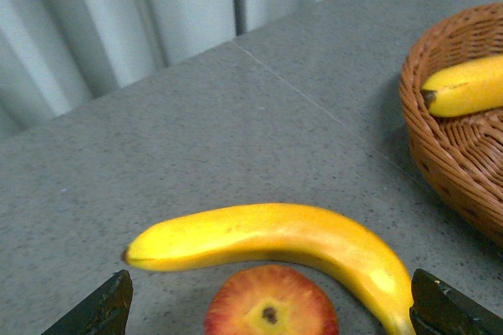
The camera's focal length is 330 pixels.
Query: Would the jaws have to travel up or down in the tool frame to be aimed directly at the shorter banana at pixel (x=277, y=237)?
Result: Down
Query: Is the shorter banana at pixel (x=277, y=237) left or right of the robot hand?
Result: Right
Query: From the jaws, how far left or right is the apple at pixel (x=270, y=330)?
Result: 0.7 cm to the right
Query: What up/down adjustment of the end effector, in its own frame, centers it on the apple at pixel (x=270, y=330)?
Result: 5.4 cm down
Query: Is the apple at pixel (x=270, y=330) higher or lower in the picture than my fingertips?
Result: Lower
